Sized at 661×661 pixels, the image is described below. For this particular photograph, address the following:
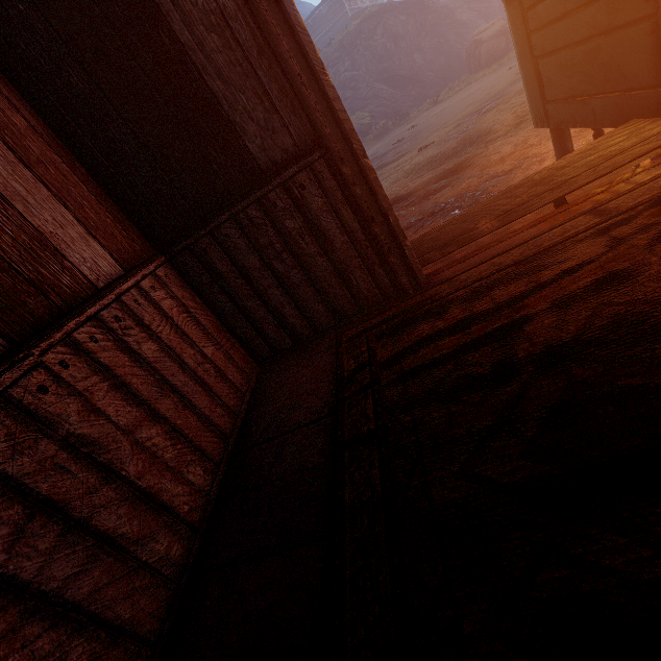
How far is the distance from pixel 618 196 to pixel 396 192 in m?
7.09

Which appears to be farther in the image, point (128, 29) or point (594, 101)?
point (594, 101)

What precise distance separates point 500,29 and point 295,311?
87.1ft

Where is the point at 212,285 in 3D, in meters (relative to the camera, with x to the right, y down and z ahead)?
(-0.64, -0.25, 1.80)

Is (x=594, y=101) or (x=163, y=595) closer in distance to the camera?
(x=163, y=595)

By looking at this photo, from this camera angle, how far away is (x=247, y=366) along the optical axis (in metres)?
1.97

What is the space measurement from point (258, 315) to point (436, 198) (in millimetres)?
5257

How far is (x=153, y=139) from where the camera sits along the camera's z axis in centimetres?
149

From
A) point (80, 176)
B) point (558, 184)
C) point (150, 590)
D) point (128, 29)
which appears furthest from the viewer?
point (558, 184)

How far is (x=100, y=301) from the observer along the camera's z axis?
50.2 inches

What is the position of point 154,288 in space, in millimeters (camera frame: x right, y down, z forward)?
(-828, -198, 1569)

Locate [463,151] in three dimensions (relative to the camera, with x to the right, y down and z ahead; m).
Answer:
(3.01, -4.05, 7.56)

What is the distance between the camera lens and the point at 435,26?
27541mm

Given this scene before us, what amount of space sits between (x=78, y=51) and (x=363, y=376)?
175 centimetres

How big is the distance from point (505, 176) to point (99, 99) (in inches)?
209

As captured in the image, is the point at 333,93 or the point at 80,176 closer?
the point at 333,93

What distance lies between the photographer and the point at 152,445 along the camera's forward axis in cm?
121

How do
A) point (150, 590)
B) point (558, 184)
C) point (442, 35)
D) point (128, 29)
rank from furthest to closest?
point (442, 35) → point (558, 184) → point (128, 29) → point (150, 590)

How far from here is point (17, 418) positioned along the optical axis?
890 millimetres

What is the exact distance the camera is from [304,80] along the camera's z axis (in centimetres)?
129

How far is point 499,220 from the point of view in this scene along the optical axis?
1.79 metres

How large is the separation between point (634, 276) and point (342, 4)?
181ft

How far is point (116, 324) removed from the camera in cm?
129
